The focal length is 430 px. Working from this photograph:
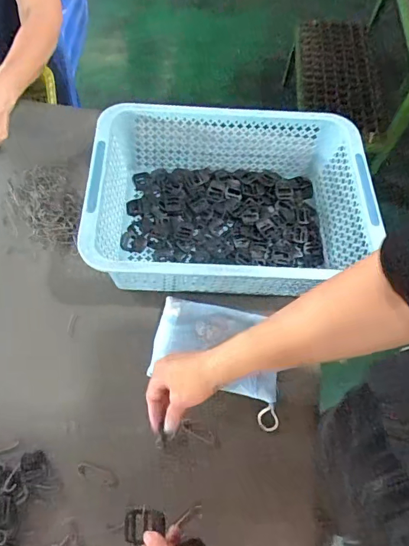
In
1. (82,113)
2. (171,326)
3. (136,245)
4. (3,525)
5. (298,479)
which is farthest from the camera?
(82,113)

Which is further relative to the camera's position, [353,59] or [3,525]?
[353,59]

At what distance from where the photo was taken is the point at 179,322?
1.924 feet

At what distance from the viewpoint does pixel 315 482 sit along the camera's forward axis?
0.524 m

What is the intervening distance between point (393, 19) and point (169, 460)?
1.877 meters

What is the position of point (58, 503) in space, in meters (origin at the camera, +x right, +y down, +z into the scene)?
(-0.168, 0.265, 0.489)

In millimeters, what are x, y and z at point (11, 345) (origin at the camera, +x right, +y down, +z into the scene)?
(-267, 100, 581)

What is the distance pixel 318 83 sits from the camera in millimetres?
1525

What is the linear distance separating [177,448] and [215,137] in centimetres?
46.8

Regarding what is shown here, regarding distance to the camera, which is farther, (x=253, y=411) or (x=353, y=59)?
(x=353, y=59)

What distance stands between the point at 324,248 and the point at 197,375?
1.147ft

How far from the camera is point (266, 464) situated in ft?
1.737

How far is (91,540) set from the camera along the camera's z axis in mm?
476

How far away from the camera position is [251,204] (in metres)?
0.716

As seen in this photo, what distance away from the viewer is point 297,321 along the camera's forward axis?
1.293ft

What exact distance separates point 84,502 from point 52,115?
0.671 meters

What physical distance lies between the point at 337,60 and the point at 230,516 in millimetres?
1598

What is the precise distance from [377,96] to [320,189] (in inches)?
41.26

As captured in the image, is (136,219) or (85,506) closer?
(85,506)

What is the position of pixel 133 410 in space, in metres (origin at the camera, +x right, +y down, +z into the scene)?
(-0.090, 0.174, 0.542)

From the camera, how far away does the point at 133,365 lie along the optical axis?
56.5cm

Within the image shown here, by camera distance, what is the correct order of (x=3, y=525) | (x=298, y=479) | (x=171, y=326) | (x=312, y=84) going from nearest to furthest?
(x=3, y=525) < (x=298, y=479) < (x=171, y=326) < (x=312, y=84)

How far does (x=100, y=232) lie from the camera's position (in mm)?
567
